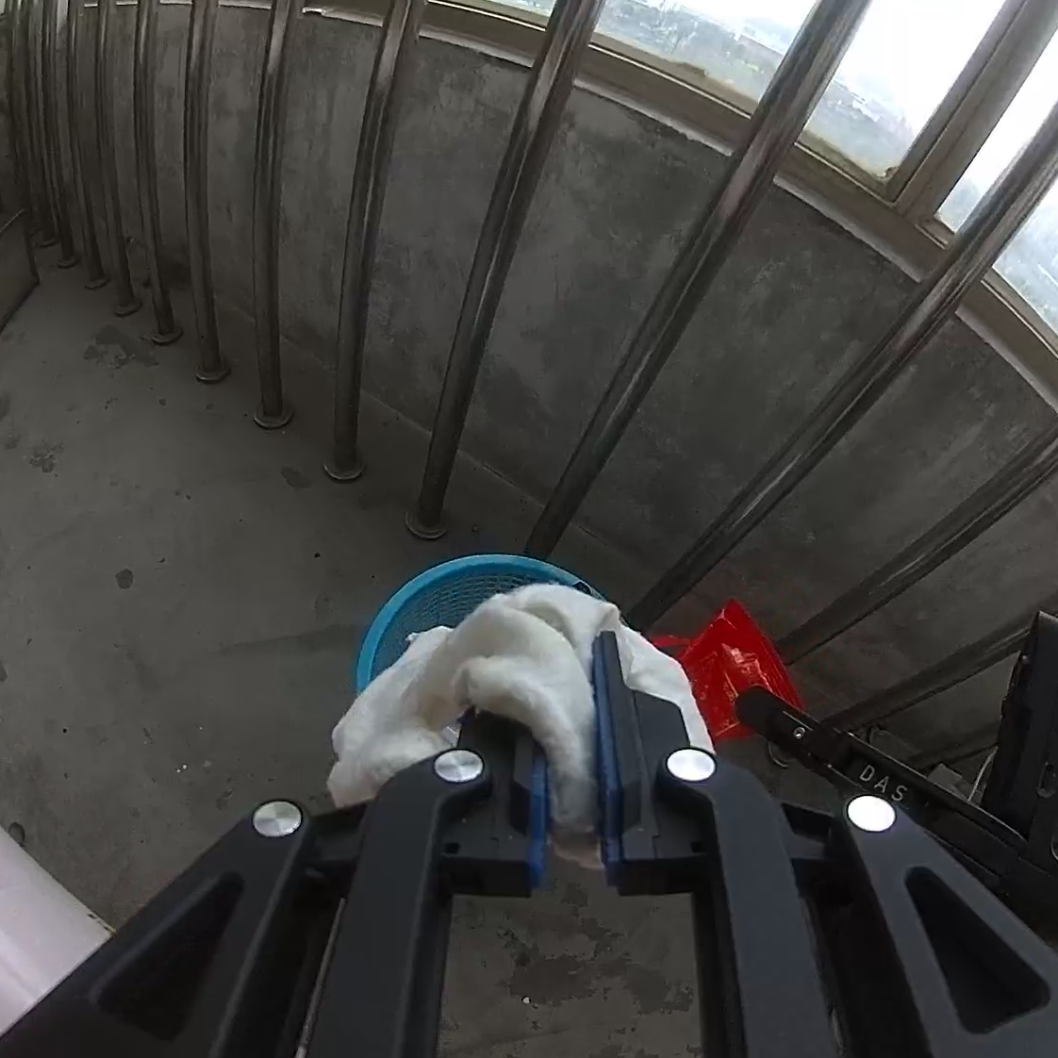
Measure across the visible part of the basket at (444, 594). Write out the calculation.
Physical size ≈ 18.8 cm
Opposite edges: (361, 643), (553, 565)
Size in pixels = √((553 − 361)² + (643 − 565)²) = 207 px
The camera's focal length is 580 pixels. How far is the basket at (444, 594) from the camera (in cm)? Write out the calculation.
Distance from the camera = focal length × physical size / size in pixels = 580 × 18.8 / 207 = 52.7 cm
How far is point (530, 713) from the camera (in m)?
0.09
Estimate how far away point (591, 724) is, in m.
0.10
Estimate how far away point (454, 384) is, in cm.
55.4
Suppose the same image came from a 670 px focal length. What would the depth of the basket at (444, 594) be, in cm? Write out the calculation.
Distance from the camera = focal length × physical size / size in pixels = 670 × 18.8 / 207 = 60.9 cm
